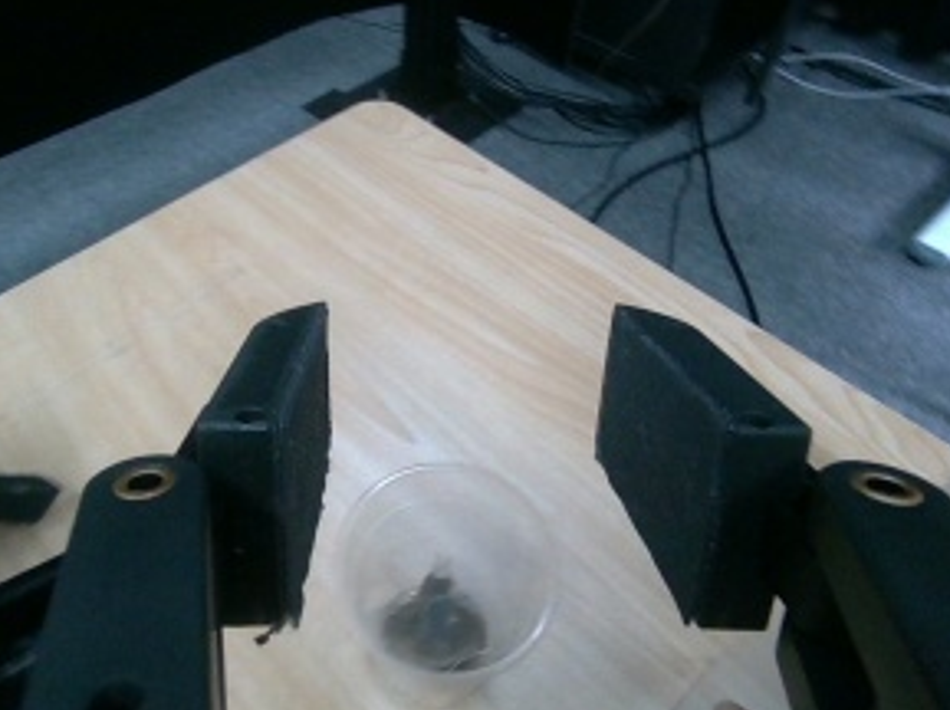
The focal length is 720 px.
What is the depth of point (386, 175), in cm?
48.8
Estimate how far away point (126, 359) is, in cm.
38.7
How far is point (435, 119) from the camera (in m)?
1.523
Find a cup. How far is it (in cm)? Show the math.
Position in the image: (448, 580)
Edge pixels: (356, 617), (548, 538)
Size in pixels = sqrt((548 - 356)^2 + (617 - 538)^2) = 208 px
Physical size: about 6.9 cm
Distance = focal length * physical size / size in pixels = 720 * 6.9 / 208 = 23.9 cm
